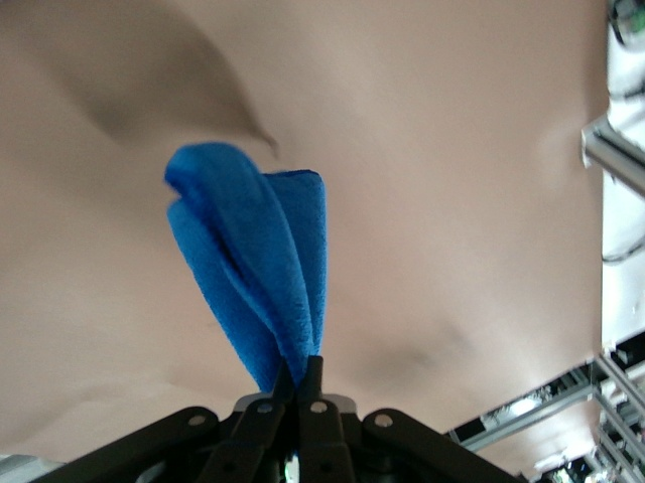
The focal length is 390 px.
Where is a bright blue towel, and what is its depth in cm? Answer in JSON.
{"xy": [247, 225], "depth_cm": 16.5}
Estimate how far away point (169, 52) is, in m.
0.351
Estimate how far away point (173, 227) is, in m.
0.201
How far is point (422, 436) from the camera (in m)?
0.103
